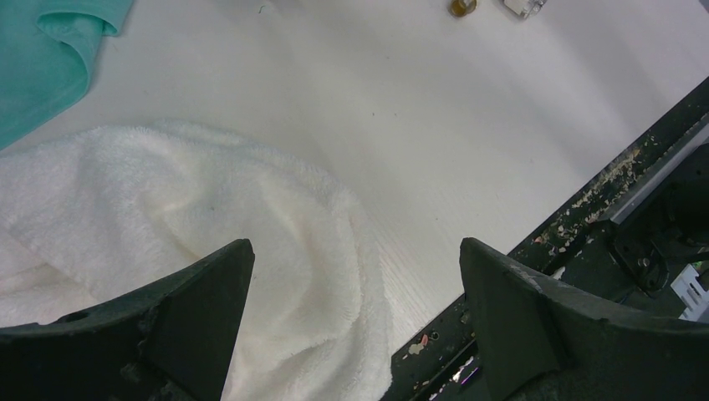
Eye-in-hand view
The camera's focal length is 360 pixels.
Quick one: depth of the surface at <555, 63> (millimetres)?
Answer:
384 millimetres
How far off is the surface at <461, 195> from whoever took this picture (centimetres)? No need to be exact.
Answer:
33 centimetres
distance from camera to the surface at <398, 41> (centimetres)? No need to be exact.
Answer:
34 centimetres
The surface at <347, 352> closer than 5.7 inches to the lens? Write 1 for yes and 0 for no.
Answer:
0
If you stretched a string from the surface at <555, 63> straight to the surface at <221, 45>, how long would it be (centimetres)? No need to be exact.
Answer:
34 centimetres
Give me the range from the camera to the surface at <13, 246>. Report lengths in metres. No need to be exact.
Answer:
0.20 metres
